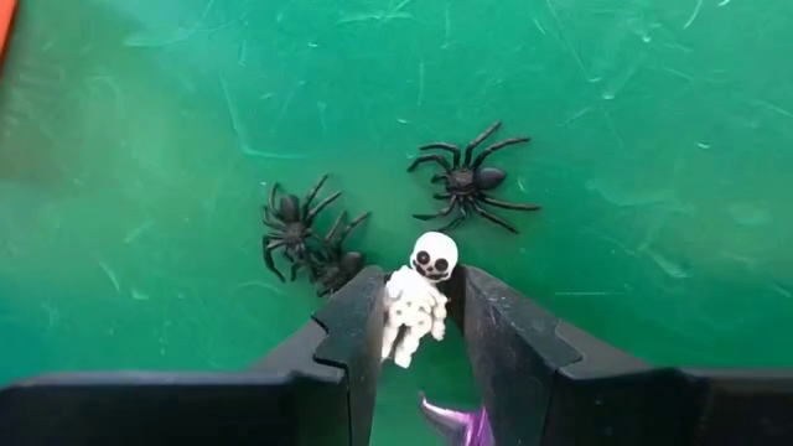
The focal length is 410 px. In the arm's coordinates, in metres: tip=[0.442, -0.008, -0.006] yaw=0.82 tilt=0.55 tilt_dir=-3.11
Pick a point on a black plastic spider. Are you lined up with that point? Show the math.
Black plastic spider: at (290, 236)
Where the gripper would land: (431, 289)
Error right in the image: about -0.046 m
Error up in the image: about 0.014 m
Image right, in the arm's axes = (cos(yaw), sin(yaw)) = (cos(0.82), sin(0.82)) = (0.682, 0.731)
Image up, in the arm's axes = (-sin(yaw), cos(yaw)) = (-0.731, 0.682)
Move = error right * image right + error up * image up = -0.046 * (0.682, 0.731) + 0.014 * (-0.731, 0.682) = (-0.042, -0.024) m
Target = tip + move = (0.442, -0.008) + (-0.042, -0.024) = (0.400, -0.032) m
Length of the move = sqrt((-0.042)^2 + (-0.024)^2) = 0.048 m
Lined up (within 0.02 m)? 0.048 >= 0.02, so no
